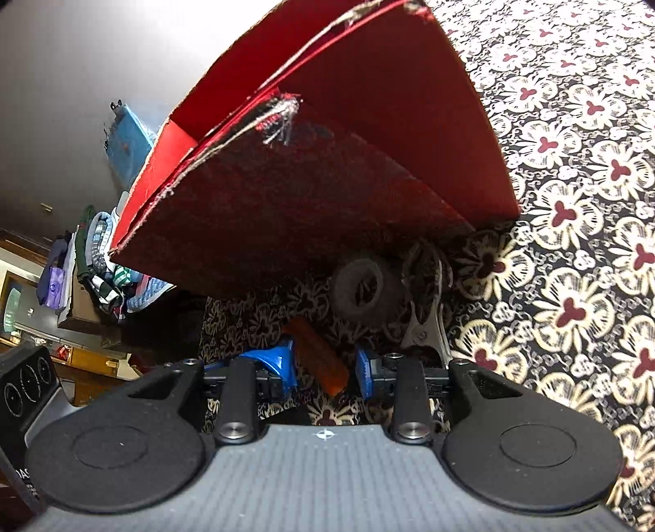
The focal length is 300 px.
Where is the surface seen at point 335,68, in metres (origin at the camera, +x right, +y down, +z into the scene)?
(0.002, -0.057, 0.074)

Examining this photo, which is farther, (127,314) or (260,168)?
(127,314)

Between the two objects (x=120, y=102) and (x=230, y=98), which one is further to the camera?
(x=120, y=102)

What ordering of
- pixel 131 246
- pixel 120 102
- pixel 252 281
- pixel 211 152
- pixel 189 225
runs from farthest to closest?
pixel 120 102 → pixel 252 281 → pixel 131 246 → pixel 189 225 → pixel 211 152

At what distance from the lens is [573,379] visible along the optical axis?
0.094 m

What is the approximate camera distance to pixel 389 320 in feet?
0.561

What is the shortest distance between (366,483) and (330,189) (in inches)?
4.29

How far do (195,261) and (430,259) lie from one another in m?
0.157

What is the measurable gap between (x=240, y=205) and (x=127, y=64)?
0.734 meters

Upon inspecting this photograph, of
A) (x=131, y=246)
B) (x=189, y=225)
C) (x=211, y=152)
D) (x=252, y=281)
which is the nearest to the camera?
(x=211, y=152)

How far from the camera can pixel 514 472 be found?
4.0 centimetres

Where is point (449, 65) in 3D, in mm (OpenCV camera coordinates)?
(35, -59, 69)

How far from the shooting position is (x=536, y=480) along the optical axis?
0.036 m

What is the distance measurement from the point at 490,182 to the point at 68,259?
1.212 m

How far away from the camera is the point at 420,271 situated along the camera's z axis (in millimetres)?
166

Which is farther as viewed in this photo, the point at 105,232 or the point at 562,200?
the point at 105,232

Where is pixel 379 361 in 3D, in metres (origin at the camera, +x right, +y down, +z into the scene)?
(0.018, 0.032, 0.099)

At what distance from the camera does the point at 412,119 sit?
90 millimetres

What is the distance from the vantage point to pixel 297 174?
11.7 centimetres

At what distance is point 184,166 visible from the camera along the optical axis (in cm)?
11.4

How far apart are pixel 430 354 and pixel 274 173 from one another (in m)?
0.114

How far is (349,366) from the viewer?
0.587 feet

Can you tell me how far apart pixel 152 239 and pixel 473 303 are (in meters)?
0.190
